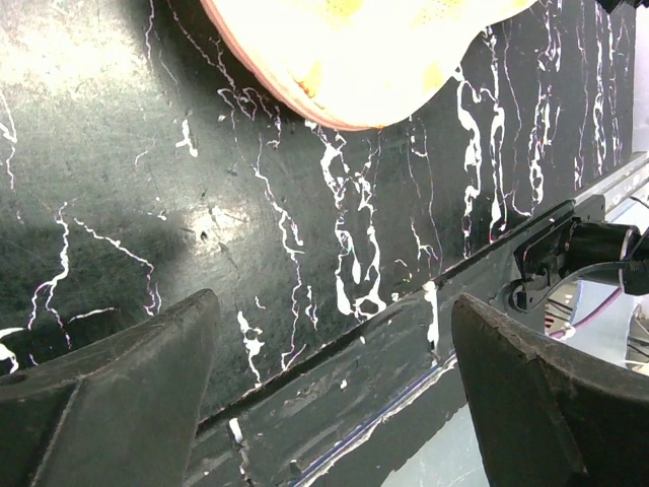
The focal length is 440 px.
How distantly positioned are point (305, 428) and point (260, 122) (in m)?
0.18

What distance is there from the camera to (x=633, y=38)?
52.3 centimetres

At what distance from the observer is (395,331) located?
30.5cm

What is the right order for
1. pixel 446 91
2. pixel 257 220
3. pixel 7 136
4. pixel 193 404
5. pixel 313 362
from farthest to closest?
pixel 446 91 → pixel 313 362 → pixel 257 220 → pixel 7 136 → pixel 193 404

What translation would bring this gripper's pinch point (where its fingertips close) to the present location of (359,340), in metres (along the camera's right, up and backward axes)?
(0.020, -0.044, -0.135)

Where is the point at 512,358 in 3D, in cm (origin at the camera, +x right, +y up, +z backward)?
(4.2, -2.6, -9.6)

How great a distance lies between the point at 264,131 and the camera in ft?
0.72

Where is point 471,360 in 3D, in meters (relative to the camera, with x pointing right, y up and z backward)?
(0.043, -0.034, -0.125)

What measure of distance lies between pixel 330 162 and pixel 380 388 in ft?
0.53

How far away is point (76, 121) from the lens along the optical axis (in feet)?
0.55

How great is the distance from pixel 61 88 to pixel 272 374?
16.5 centimetres

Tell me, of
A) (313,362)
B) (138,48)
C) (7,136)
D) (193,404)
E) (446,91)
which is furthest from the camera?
(446,91)

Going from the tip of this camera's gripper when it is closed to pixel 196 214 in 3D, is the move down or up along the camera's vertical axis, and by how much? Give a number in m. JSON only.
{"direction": "up", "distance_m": 0.032}

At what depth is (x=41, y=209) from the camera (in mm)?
165

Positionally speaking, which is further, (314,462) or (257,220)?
(314,462)

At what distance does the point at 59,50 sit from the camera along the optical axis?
0.16 metres

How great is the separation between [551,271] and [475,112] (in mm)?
194

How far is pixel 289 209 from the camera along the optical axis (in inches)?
9.22

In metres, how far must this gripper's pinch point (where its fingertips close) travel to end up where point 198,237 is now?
0.09

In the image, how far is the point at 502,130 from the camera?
14.12 inches

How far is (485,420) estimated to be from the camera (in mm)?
114

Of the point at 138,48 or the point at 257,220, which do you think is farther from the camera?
the point at 257,220

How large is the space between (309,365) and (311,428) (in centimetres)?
4.1

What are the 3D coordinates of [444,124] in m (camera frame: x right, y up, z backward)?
(0.086, 0.084, -0.309)

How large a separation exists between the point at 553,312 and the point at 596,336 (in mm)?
154

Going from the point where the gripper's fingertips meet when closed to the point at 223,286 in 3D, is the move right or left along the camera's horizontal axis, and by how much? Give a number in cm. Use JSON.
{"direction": "left", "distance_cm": 5.2}

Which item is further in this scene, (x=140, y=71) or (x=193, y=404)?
(x=140, y=71)
